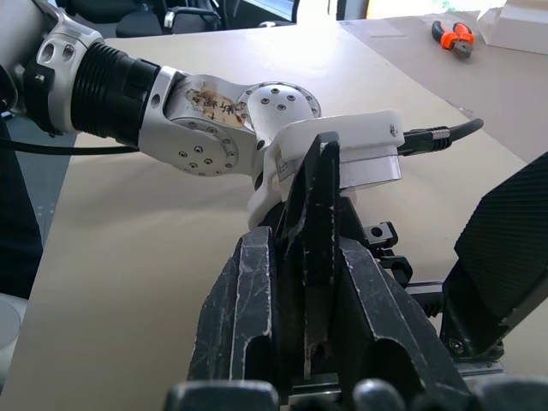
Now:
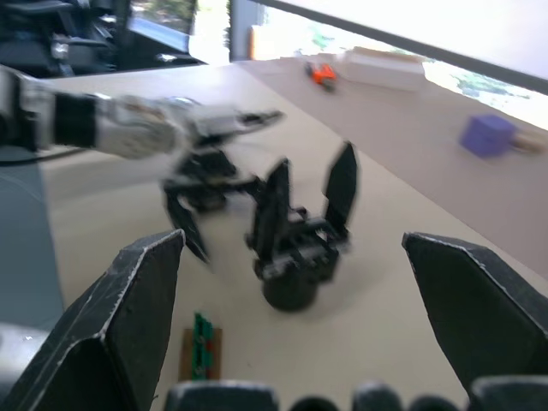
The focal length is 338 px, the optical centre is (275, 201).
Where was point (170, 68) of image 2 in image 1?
[262, 28]
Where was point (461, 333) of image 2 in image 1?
on the gripper
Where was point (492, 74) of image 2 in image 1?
out of view
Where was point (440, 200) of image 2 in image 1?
out of view
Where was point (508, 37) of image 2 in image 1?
out of view
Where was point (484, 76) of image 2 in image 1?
out of view
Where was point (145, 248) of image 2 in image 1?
on the gripper
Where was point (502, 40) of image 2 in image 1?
out of view
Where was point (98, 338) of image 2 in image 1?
on the gripper
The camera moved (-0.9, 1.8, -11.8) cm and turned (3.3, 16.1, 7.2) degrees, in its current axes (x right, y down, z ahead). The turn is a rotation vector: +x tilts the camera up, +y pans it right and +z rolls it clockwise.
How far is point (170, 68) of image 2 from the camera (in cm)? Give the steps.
In image 1: (262, 28)
Lens distortion: small
Corrected for the turn = (262, 28) rotated by (-3.3, -16.1, -7.2) degrees = (143, 51)
Disparity in x = 143 - 170 = -27 px
Pixels from centre = 143 - 275 = -132 px
Depth = (focal length * move right - pixels from centre * move ahead) / disparity = (338 * (-0.9) - (-132) * (-11.8)) / (-27) = (-304.2 - 1557.6) / (-27) = -1861.8 / (-27) = 69.0 cm
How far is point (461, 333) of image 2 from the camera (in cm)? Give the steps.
In image 1: it moves with the camera, so can't triangulate
Depth by eye ~ 7.5 cm
